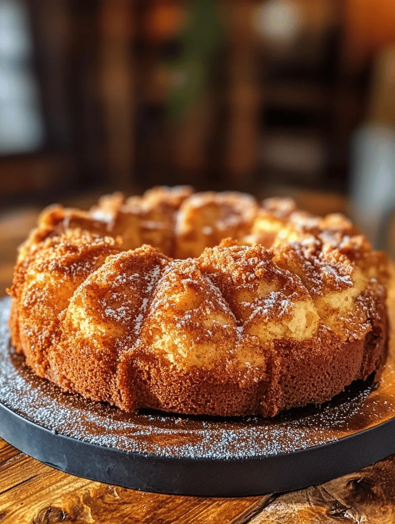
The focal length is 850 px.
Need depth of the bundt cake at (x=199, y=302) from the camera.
Approximately 21.3 inches.
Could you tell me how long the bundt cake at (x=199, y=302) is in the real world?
Approximately 9.6 inches.
